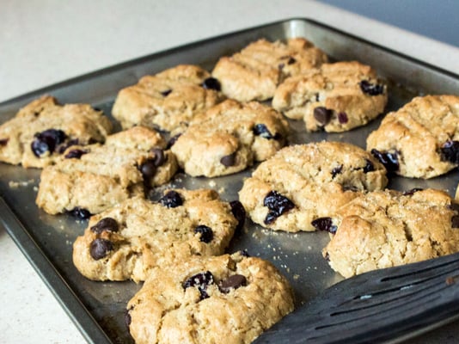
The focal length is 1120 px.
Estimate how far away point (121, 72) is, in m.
0.709
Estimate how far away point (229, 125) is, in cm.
62.9
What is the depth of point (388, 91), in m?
0.680
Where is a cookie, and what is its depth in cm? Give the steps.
Position in the image: (208, 308)
Edges: (129, 330), (289, 285)
Apparent span = √((289 - 129)² + (330 - 285)²) = 166 px
Actual span ≈ 7.2 cm
Depth = focal length × actual span / apparent span = 1120 × 7.2 / 166 = 48.6 cm
